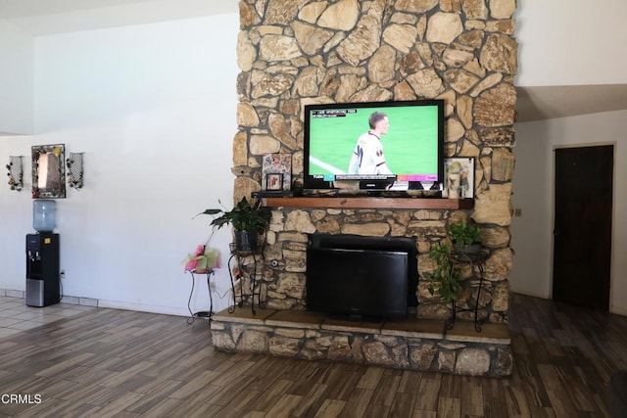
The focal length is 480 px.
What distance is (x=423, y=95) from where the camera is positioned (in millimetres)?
3885

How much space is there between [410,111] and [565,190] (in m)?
3.13

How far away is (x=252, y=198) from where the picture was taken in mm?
4305

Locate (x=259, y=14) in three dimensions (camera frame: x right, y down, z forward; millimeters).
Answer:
(-487, -1747, 4258)

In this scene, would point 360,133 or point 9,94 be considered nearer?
point 360,133

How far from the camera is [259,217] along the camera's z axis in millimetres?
4059

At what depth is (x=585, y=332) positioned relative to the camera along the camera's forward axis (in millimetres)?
4602

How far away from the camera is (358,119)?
13.0 ft

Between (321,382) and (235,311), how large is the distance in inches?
43.3

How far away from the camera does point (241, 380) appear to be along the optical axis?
3.36m

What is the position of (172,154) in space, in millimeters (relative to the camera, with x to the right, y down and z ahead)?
(-1490, -581, 5035)

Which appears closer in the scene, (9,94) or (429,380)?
(429,380)

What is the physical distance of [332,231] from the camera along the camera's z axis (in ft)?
13.3

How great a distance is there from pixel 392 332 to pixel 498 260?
1027mm

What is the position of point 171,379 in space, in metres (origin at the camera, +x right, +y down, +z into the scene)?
(-1.00, 1.21, 3.37)

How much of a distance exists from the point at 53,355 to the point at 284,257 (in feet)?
6.64

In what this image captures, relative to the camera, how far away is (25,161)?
5945mm

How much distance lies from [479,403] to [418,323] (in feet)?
2.74

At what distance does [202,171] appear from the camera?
4926mm

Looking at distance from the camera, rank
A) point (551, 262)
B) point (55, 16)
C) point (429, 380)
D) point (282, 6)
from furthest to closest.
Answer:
point (551, 262) > point (55, 16) > point (282, 6) > point (429, 380)

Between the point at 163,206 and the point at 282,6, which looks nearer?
the point at 282,6

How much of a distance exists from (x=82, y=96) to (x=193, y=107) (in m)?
1.53

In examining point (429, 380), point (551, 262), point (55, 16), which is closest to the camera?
point (429, 380)
